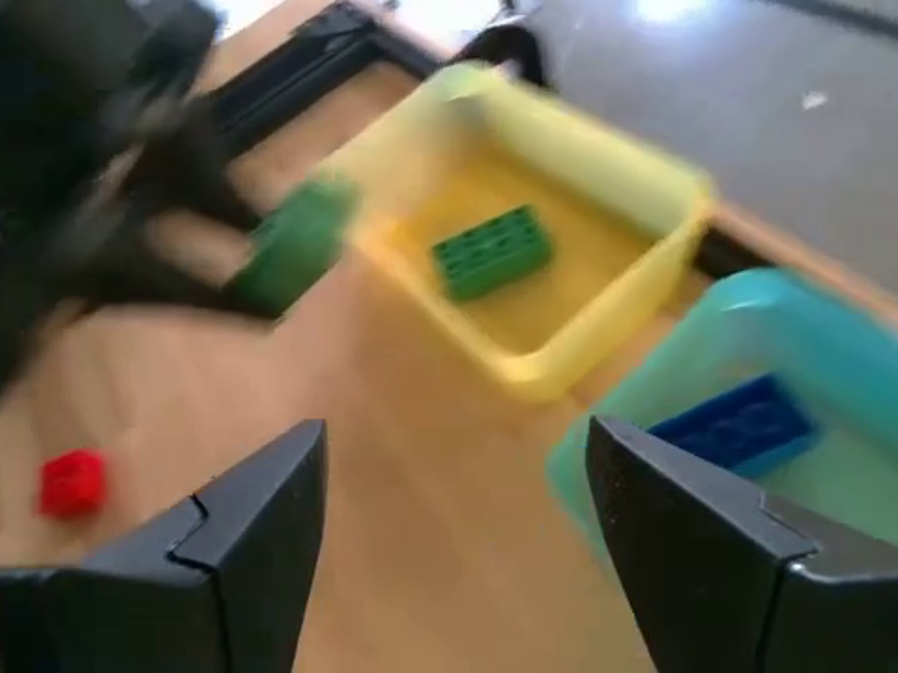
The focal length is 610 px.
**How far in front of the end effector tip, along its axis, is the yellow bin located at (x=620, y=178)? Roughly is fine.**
approx. 229 millimetres

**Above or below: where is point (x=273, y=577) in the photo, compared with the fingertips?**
below

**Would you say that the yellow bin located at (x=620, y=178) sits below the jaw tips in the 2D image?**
no

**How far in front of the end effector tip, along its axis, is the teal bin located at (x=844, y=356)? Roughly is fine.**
approx. 125 millimetres

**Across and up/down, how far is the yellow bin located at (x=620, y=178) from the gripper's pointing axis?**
right by 100 millimetres, then up by 23 millimetres

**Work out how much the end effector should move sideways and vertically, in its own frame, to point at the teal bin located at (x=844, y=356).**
right by 162 millimetres, then down by 35 millimetres

